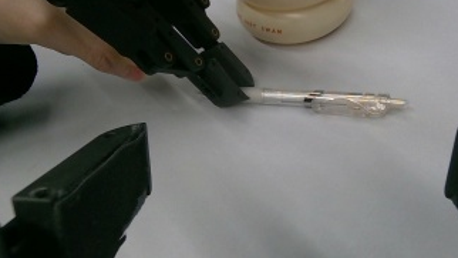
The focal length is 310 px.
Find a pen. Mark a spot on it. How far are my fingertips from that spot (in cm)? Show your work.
Where the fingertips would meet: at (289, 127), depth ~ 11.2 cm
Pen: at (334, 101), depth ~ 20.6 cm
Forward = object depth - fingertip depth = 20.6 - 11.2 = 9.4 cm
Right of the fingertips ~ 3.7 cm
Down from the fingertips ~ -1.2 cm
Straight-line distance = sqrt(forward**2 + right**2 + down**2) = sqrt(9.4**2 + 3.7**2 + (-1.2)**2) = 10.2 cm
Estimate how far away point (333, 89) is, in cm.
22.0
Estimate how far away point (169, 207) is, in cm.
18.2
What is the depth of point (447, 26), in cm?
24.3
